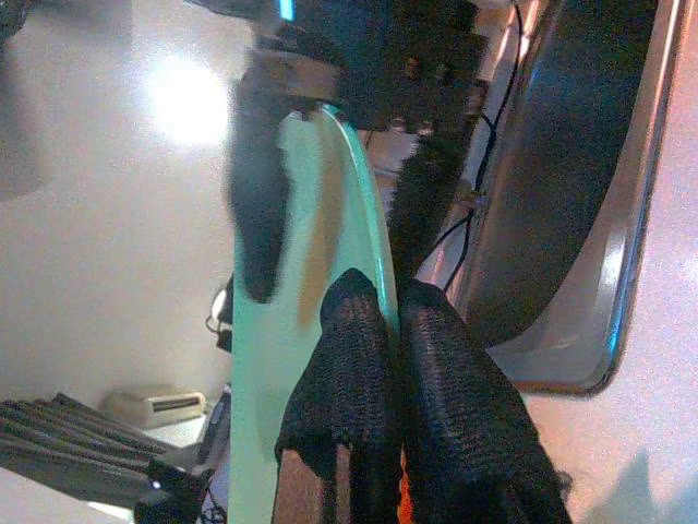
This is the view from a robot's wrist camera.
Is the spot at column 411, row 93 further back in the scene than the plate at pixel column 317, row 218? Return a boolean.

false

Work out which of the spot at column 554, row 309 and the spot at column 417, row 116 is closer to the camera.

spot at column 417, row 116

Estimate how far from the lens the spot at column 284, row 165 is. (Unit: mm)

141

Work out how far the spot at column 656, row 329 is from the camera's viewpoint. (Unit: mm)

139

